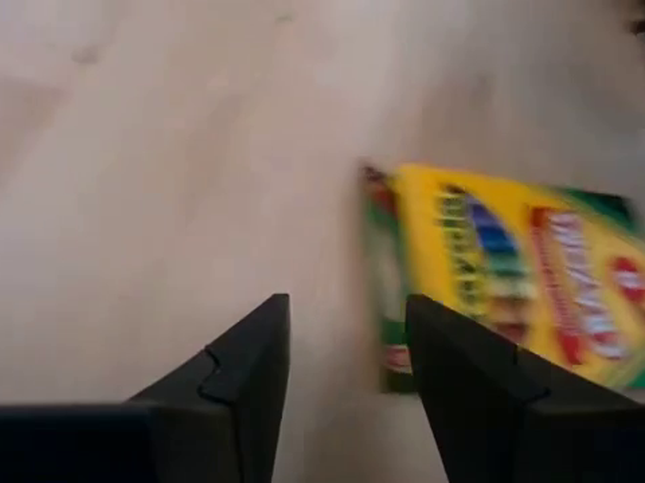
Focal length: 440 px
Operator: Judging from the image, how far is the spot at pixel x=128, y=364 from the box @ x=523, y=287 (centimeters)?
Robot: 11.1
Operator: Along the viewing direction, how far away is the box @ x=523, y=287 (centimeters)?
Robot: 13.2
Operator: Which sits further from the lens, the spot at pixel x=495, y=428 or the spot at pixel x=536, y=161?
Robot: spot at pixel x=536, y=161
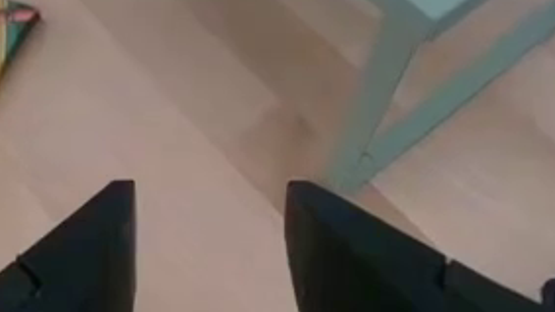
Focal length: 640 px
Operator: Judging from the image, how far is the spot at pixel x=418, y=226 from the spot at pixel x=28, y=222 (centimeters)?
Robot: 19.8
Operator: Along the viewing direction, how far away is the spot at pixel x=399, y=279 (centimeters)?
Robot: 7.5
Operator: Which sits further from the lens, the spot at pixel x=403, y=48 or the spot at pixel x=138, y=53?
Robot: spot at pixel x=138, y=53
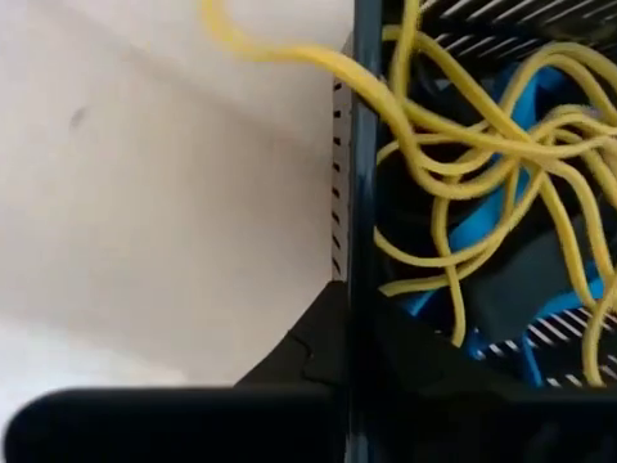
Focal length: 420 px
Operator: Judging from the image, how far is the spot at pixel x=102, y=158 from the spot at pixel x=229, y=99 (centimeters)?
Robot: 4.2
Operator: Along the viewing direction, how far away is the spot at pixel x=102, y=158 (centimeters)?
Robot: 12.5
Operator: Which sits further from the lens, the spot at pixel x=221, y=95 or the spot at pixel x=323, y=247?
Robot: spot at pixel x=323, y=247
